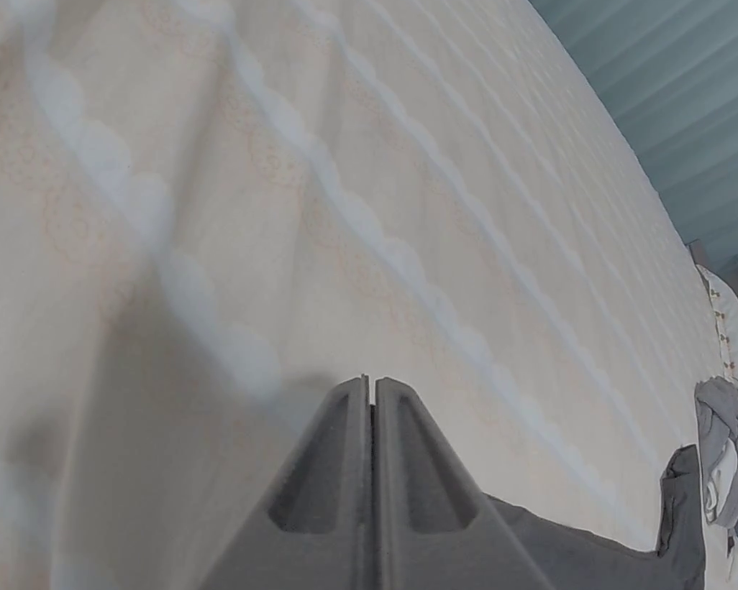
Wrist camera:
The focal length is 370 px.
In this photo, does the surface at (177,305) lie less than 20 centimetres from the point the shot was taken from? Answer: Yes
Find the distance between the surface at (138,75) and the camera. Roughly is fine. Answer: 10 centimetres
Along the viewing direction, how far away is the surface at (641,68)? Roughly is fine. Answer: 96 centimetres
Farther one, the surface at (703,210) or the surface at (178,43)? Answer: The surface at (703,210)
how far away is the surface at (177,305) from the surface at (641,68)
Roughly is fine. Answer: 151 centimetres
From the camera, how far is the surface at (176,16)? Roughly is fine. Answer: 12 centimetres
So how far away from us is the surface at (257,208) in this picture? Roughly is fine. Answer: 13 centimetres
